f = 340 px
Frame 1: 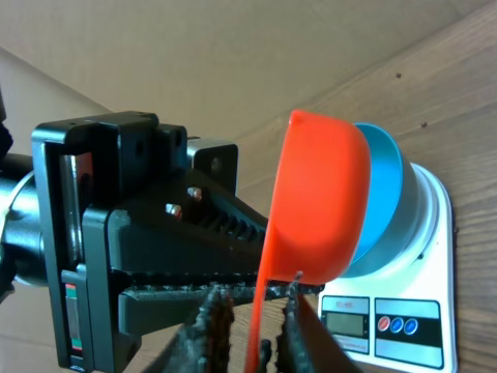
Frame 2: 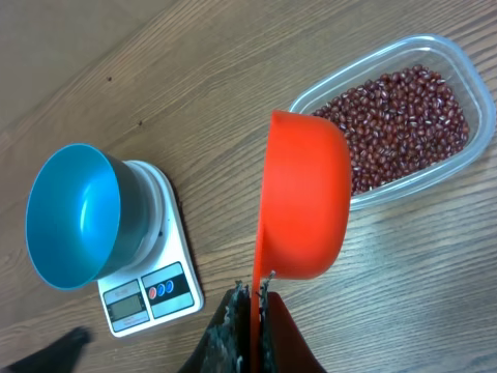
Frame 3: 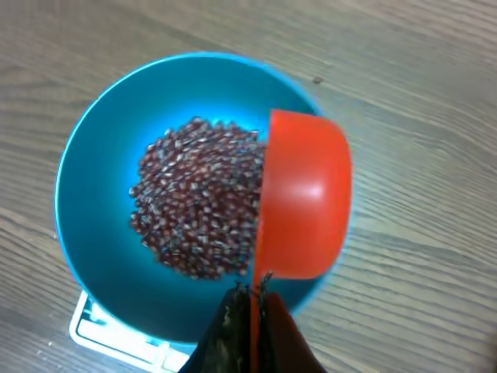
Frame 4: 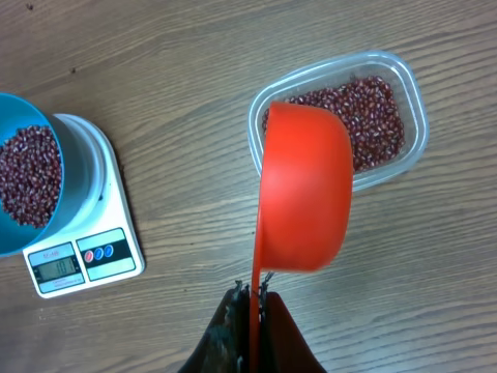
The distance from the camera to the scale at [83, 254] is 16.6 inches.
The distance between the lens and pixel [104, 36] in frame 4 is 17.3 inches.
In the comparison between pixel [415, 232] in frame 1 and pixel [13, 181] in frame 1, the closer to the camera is pixel [13, 181] in frame 1.
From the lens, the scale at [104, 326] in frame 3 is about 10.6 inches away.
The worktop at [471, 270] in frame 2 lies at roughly 11.3 inches from the camera.
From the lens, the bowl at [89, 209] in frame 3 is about 8.4 inches away.
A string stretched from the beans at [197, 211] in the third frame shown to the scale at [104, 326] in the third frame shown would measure 4.9 inches.
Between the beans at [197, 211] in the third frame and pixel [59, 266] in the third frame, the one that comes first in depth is the beans at [197, 211] in the third frame.
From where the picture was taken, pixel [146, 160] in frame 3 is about 9.8 inches away.
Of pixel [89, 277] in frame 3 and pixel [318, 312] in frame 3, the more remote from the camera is pixel [318, 312] in frame 3.
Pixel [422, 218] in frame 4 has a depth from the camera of 14.0 inches.
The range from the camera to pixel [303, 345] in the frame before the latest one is 2.5 inches.
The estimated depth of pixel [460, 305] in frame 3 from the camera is 11.1 inches.
